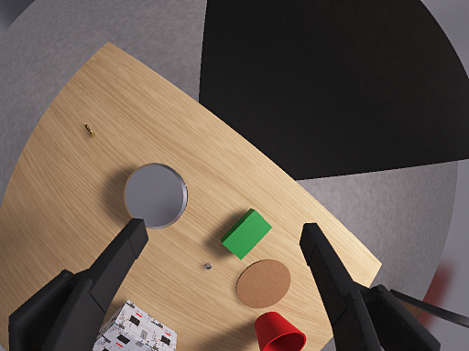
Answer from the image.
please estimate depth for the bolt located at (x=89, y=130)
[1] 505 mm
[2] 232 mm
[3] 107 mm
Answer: [2]
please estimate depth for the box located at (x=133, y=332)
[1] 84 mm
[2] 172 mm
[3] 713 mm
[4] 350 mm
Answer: [2]
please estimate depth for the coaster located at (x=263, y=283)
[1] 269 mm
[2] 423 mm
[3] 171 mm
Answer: [1]
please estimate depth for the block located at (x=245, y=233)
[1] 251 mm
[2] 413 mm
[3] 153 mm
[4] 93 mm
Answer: [1]
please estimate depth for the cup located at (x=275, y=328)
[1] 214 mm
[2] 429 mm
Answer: [1]
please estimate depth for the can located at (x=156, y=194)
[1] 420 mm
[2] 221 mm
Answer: [2]
